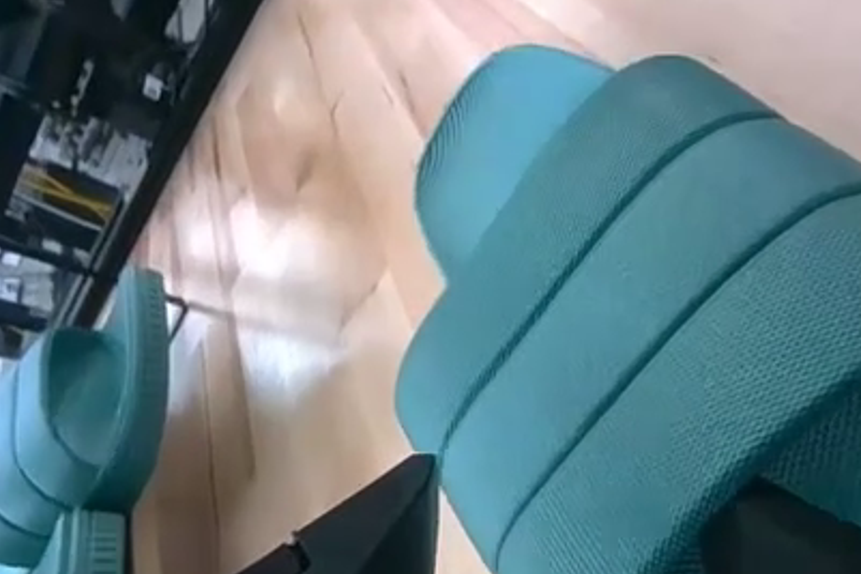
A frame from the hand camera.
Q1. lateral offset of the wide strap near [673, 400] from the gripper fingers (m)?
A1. right 0.016 m

